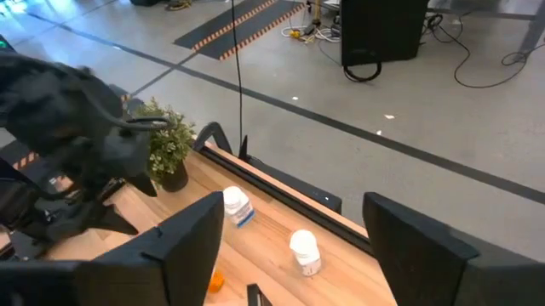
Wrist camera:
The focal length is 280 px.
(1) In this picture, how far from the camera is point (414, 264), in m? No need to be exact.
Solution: 0.07 meters
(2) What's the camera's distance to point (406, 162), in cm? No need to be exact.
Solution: 160 centimeters
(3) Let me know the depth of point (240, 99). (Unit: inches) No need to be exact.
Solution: 90 inches
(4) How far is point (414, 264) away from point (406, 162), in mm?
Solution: 1705 millimeters
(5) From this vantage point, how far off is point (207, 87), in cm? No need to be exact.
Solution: 254 centimeters
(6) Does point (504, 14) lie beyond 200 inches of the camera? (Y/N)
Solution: N
